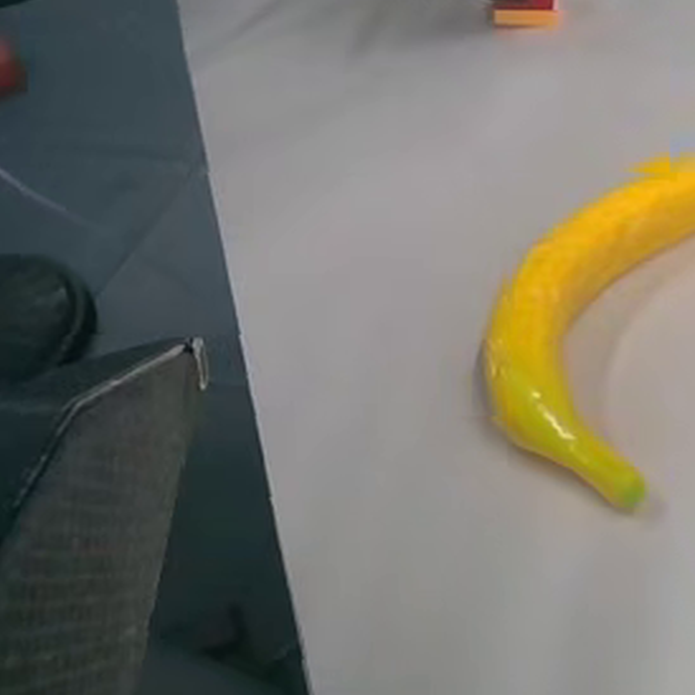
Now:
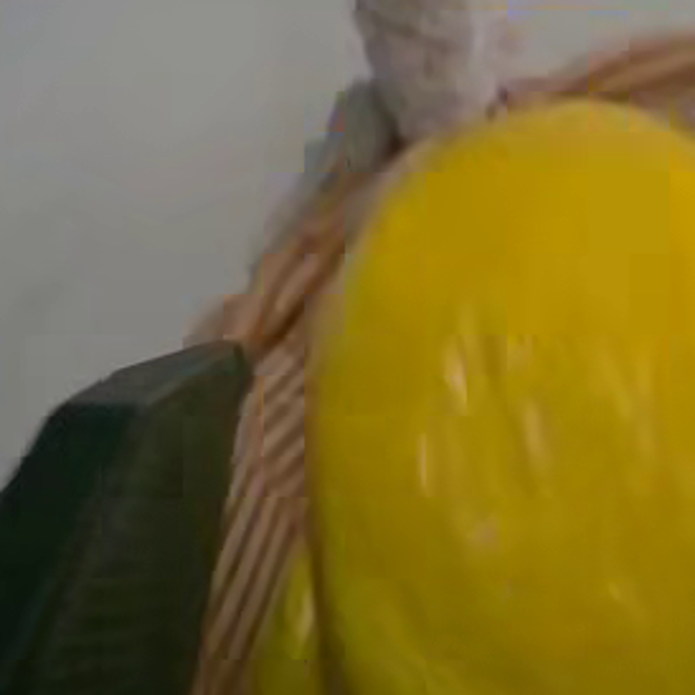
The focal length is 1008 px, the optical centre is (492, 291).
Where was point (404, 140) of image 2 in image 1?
out of view
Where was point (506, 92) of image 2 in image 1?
out of view
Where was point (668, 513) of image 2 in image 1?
out of view
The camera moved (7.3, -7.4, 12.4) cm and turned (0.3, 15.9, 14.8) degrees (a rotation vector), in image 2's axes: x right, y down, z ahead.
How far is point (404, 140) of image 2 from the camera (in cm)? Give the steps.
Same point in image 1: out of view, so can't triangulate
Depth ≈ 17.3 cm
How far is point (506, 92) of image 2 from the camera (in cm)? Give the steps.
Same point in image 1: out of view, so can't triangulate
Depth ≈ 17.7 cm
